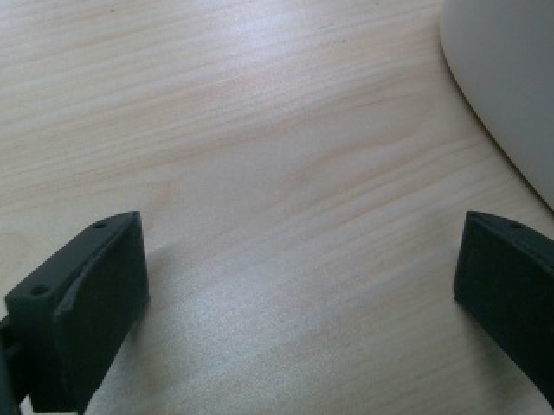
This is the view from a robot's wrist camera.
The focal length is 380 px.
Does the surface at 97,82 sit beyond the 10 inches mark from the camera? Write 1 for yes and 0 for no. 0
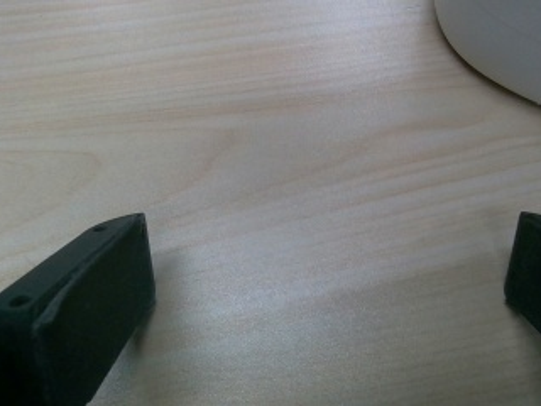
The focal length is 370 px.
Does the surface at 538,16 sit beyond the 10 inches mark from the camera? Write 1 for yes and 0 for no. 0
